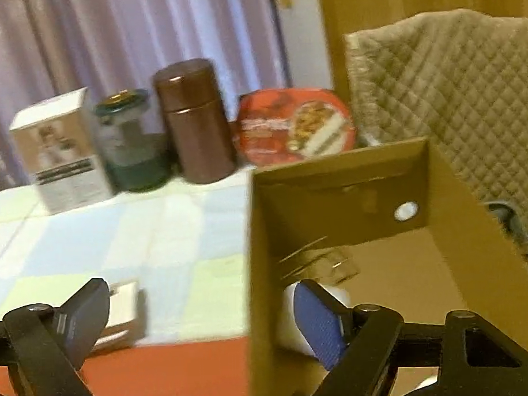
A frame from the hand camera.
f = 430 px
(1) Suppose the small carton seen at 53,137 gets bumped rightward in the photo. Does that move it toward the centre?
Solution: yes
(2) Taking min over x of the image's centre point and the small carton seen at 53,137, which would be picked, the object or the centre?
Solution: the object
